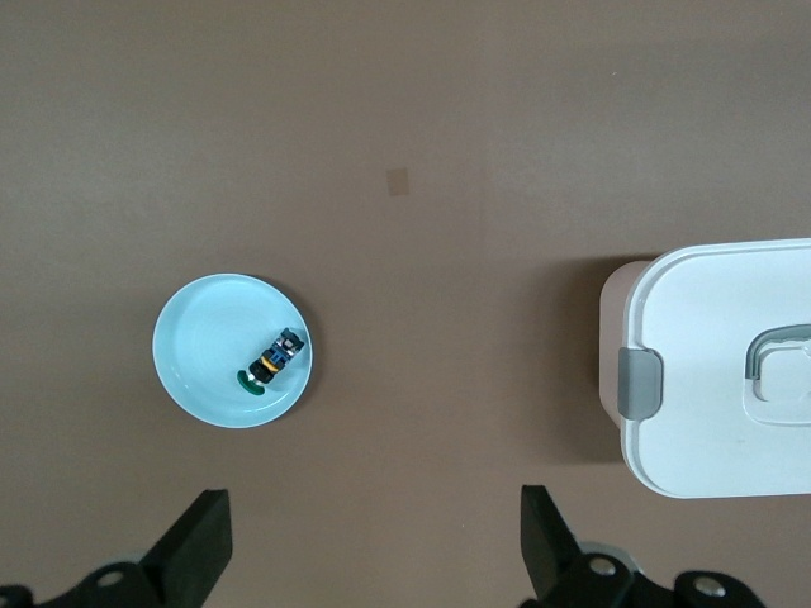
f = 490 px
Input: What lateral correction lines the TCP up with the box at (721, 367), in meters? Positive means right.
Output: +0.291
Input: How far ahead along the tool axis is the box at (721, 367) from the TCP, in meters?
Output: 0.275
